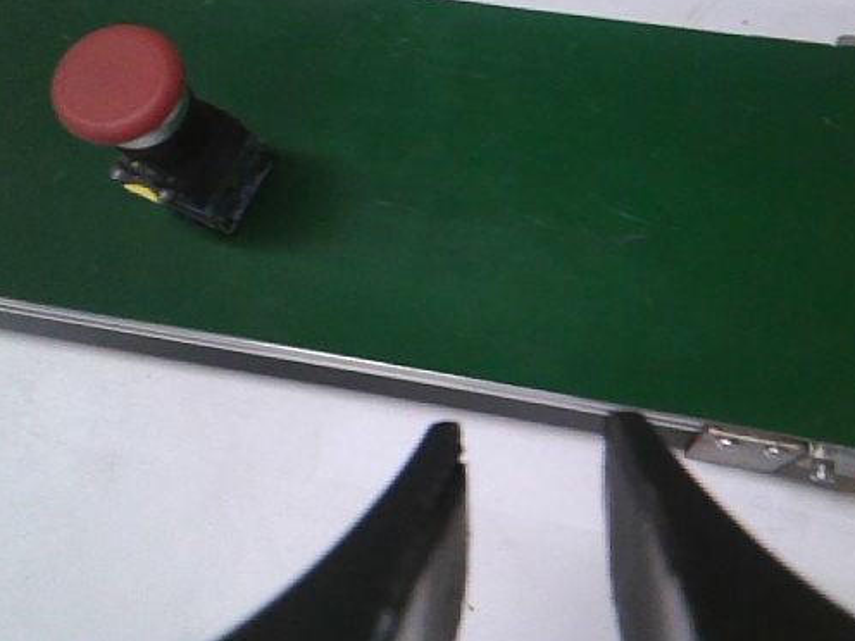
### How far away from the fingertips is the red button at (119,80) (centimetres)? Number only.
18.9

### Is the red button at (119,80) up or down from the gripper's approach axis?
up

